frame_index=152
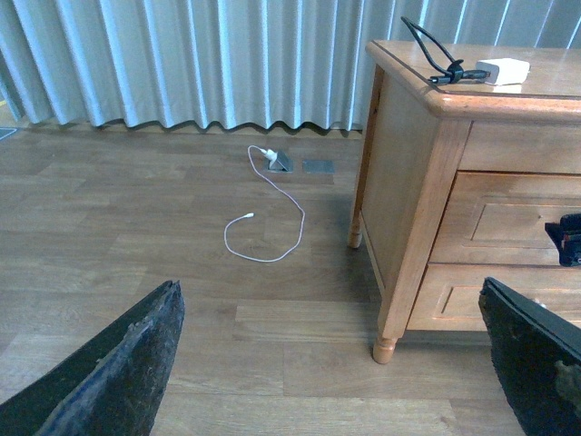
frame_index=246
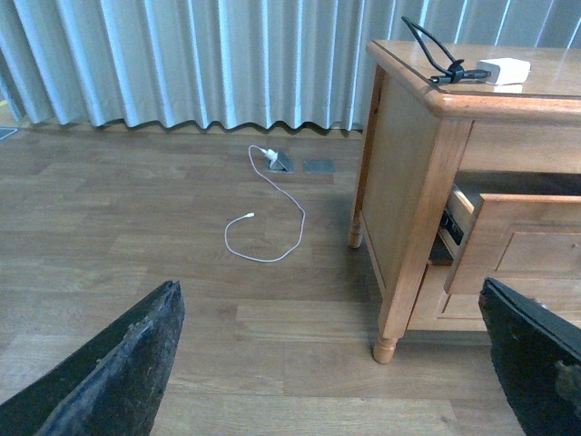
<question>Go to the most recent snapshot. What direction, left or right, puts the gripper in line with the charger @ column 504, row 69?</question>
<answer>Right, I think.</answer>
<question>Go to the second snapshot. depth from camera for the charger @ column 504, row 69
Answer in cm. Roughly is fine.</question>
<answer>The charger @ column 504, row 69 sits about 41 centimetres away.</answer>
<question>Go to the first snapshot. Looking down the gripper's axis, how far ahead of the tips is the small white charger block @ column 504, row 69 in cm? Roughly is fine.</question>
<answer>36 centimetres from the fingertips.</answer>
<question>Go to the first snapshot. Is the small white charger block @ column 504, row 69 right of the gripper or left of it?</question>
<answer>Easy: right.</answer>
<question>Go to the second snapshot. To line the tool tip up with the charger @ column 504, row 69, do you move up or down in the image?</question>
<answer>Shift up, then it points at the charger @ column 504, row 69.</answer>
